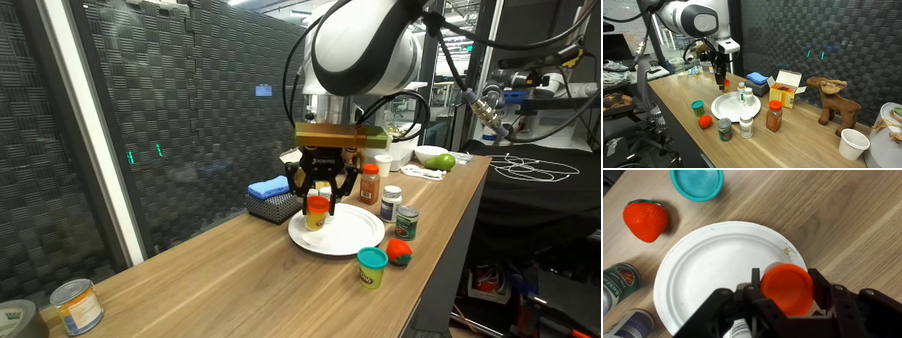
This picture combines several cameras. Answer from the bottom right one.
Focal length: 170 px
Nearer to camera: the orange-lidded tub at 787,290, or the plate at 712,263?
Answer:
orange-lidded tub
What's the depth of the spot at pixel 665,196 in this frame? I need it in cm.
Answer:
21.9
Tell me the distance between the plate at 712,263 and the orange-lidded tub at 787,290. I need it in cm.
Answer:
13.0
